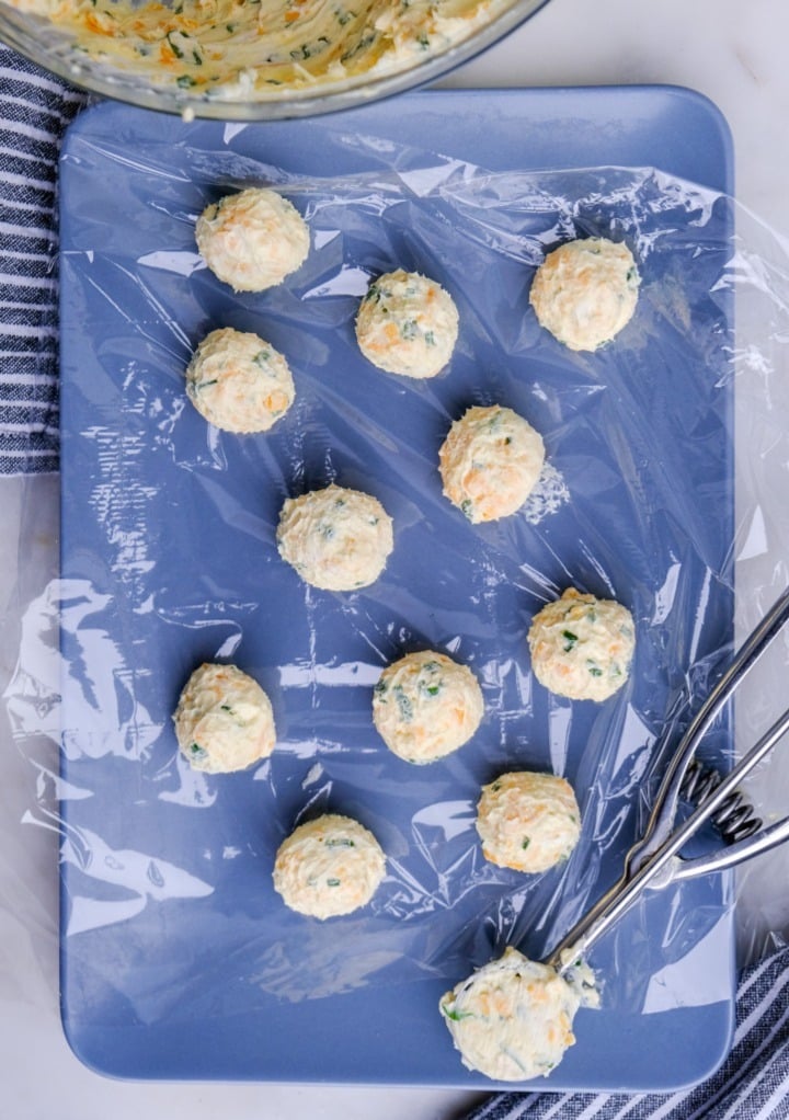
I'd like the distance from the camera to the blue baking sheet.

63 cm

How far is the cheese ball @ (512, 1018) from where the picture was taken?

60 cm

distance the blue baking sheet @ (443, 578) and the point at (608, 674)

7 cm

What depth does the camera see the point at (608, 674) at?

61 cm

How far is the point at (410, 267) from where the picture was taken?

63 cm

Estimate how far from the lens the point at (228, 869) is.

63 cm

